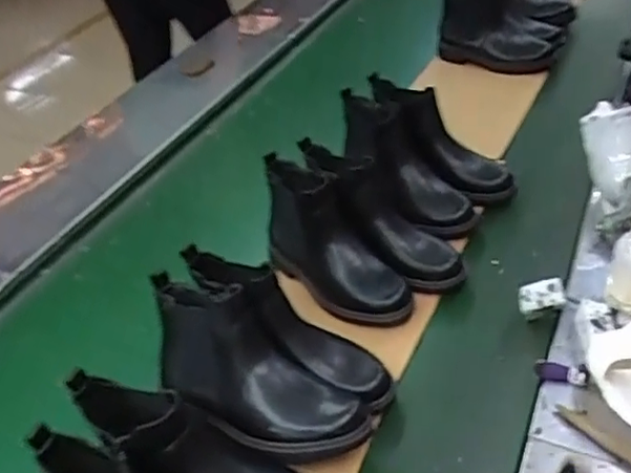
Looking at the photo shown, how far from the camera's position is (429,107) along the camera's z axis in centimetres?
100.3

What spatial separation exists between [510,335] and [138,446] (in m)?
0.47

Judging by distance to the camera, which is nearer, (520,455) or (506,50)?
(520,455)

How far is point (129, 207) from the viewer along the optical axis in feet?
3.77

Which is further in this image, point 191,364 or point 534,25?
point 534,25

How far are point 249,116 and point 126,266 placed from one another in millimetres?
425

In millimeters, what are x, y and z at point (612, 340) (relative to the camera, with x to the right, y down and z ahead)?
(332, 116, 707)

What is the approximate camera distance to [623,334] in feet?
2.35

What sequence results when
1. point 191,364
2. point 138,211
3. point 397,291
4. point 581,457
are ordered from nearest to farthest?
point 581,457, point 191,364, point 397,291, point 138,211

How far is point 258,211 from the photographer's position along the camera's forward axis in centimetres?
124.7

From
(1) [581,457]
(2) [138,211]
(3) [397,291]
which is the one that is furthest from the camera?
(2) [138,211]

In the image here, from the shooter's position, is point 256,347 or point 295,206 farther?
point 295,206

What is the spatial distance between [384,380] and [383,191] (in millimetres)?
282

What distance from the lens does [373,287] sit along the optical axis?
0.87 m

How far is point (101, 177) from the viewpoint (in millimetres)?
1189

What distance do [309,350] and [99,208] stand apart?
0.55m

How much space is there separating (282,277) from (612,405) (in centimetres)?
47.8

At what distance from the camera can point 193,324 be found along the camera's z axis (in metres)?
0.70

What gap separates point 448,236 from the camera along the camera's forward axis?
0.95m

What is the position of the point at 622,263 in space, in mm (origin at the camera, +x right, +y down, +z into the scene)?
(355, 32, 732)

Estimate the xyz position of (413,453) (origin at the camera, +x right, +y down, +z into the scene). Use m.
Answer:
(0.106, 0.235, 0.701)

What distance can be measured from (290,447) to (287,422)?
28 mm

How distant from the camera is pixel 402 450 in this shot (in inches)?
27.61
